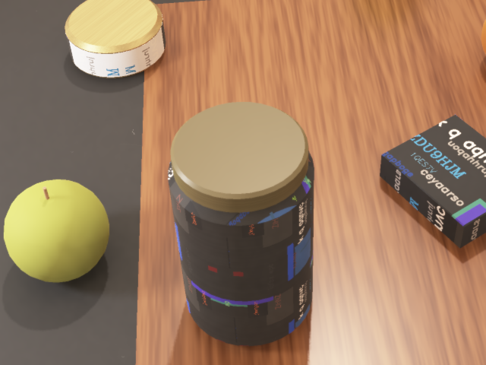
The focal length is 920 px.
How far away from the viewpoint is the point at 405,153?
26.79 inches

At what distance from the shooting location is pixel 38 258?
0.60m

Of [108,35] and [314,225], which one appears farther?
[108,35]

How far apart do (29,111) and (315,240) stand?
0.28 meters

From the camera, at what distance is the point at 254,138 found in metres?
0.53

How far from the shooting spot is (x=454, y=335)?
1.965 ft

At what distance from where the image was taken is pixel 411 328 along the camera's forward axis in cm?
60.4

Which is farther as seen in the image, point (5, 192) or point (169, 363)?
point (5, 192)

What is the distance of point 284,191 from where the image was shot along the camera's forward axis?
50.5cm

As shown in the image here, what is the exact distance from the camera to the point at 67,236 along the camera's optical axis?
60.2cm

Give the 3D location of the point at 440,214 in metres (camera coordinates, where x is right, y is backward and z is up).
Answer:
(0.140, -0.649, -0.022)

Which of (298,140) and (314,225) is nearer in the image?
(298,140)

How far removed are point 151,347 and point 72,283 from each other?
81 mm

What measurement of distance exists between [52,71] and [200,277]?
325 mm

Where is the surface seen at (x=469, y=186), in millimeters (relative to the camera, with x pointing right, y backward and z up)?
(162, -655, -3)

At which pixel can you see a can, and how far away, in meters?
(115, 36), 0.778 meters

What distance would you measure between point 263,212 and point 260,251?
0.03 m

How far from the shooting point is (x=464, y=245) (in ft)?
2.13

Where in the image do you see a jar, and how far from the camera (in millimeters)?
(244, 220), 507 millimeters
